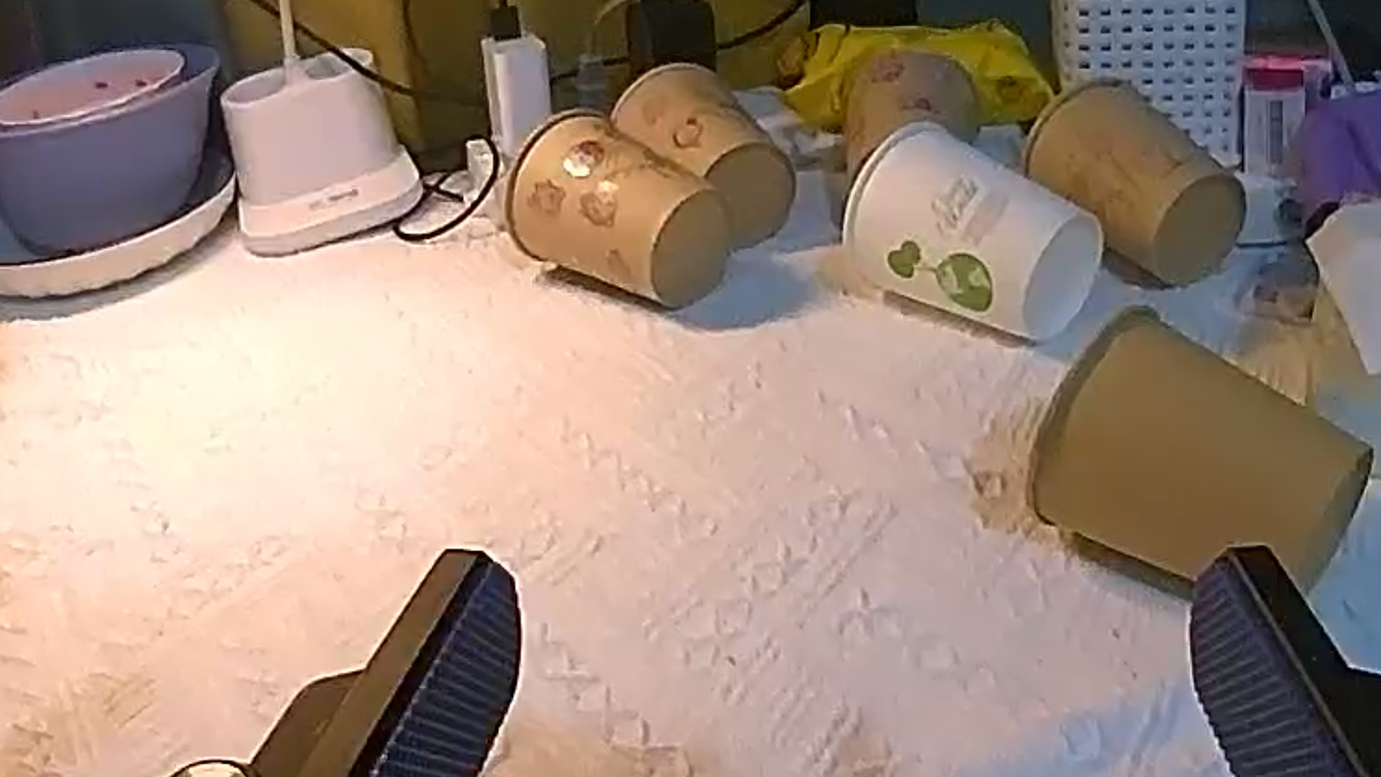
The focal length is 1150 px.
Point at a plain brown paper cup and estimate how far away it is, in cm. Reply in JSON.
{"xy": [1174, 462], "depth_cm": 28.9}
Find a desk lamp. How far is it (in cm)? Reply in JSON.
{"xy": [319, 160], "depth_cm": 57.8}
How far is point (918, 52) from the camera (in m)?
0.579
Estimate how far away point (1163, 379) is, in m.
0.299
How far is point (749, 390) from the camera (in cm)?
42.3
